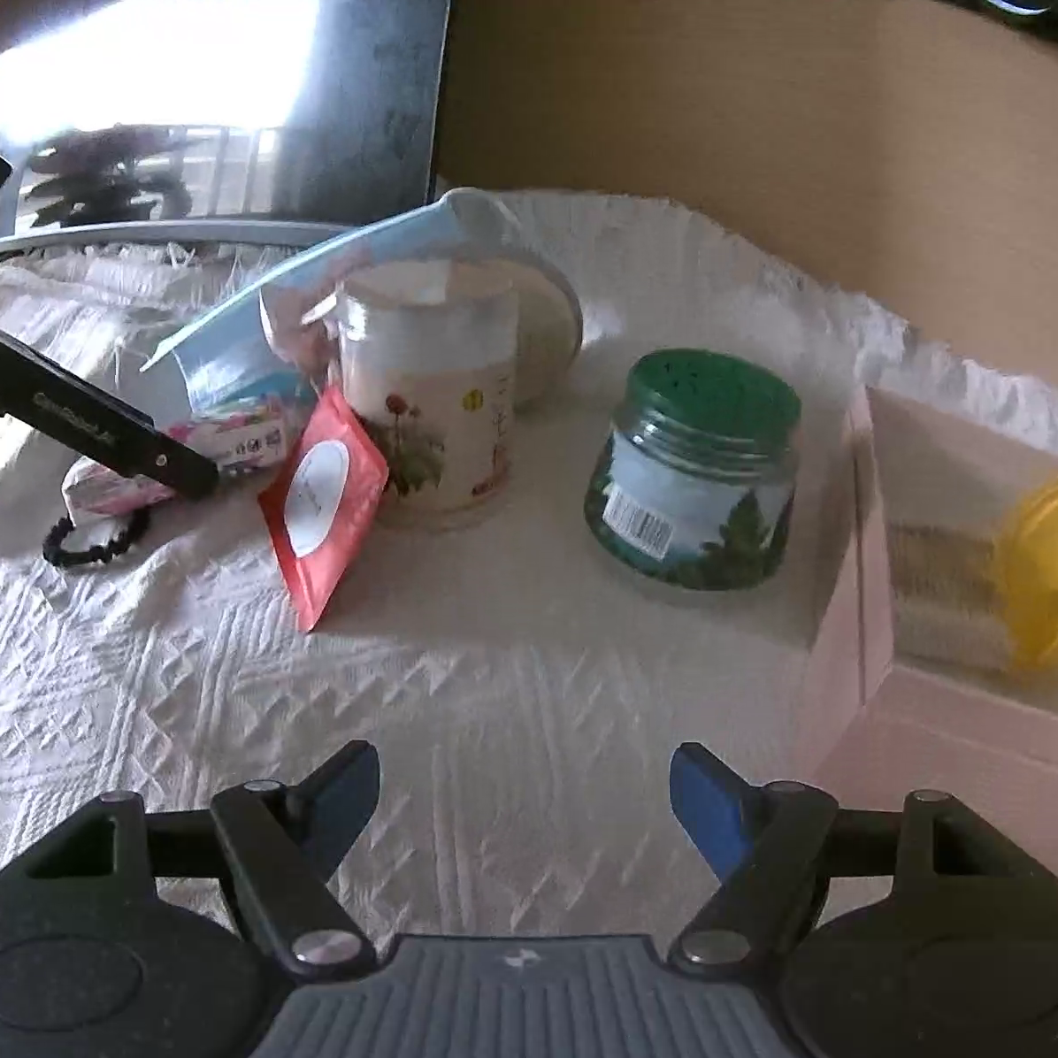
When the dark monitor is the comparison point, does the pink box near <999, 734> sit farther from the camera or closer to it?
closer

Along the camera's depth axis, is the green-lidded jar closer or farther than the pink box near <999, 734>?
farther

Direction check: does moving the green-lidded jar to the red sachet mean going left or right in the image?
left

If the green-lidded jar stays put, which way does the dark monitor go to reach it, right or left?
right

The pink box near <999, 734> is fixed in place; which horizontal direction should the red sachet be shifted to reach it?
right

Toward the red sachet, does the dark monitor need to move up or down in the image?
down

